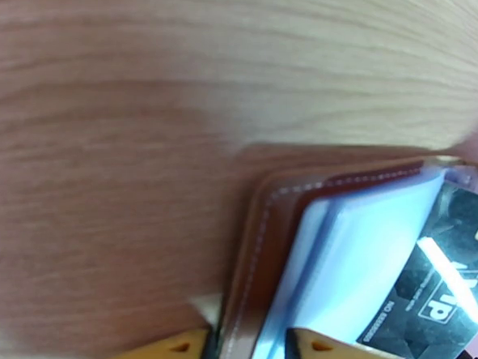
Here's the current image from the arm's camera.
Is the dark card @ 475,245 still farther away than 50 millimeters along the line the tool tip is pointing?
Nope.
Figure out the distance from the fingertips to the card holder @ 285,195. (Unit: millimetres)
50 millimeters.
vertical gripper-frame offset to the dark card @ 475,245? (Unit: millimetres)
13 millimeters up.
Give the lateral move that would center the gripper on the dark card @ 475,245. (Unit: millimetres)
85 millimeters to the right.
